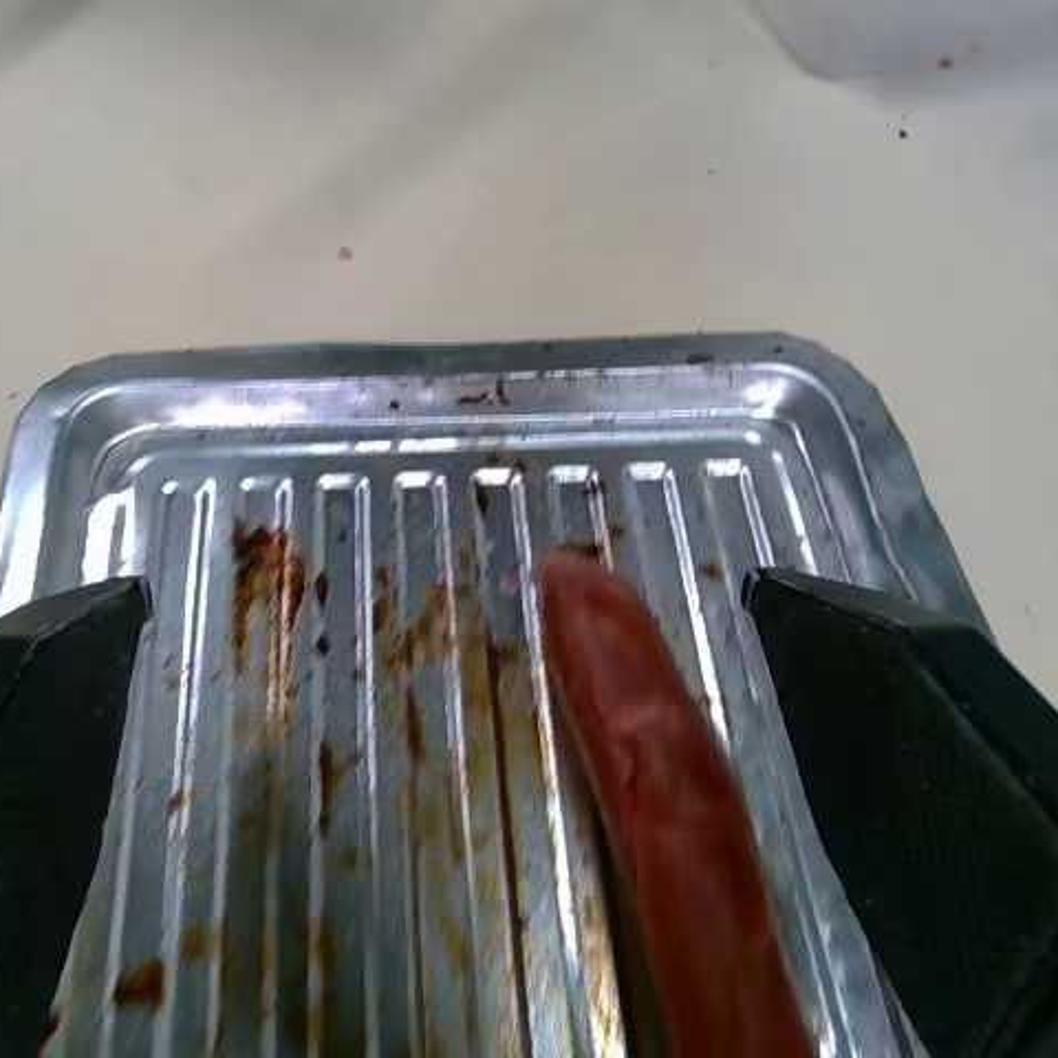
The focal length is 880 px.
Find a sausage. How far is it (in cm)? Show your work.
Position in the image: (668, 794)
Edges: (604, 830), (737, 788)
Apparent span = sqrt((737 - 604)**2 + (830 - 788)**2) = 139 px
Physical span ~ 1.8 cm
Distance from the camera = focal length * physical span / apparent span = 880 * 1.8 / 139 = 11.4 cm
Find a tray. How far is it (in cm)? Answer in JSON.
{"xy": [353, 865], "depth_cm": 11.7}
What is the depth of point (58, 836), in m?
0.07
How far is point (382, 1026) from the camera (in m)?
0.11
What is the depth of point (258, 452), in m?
0.15
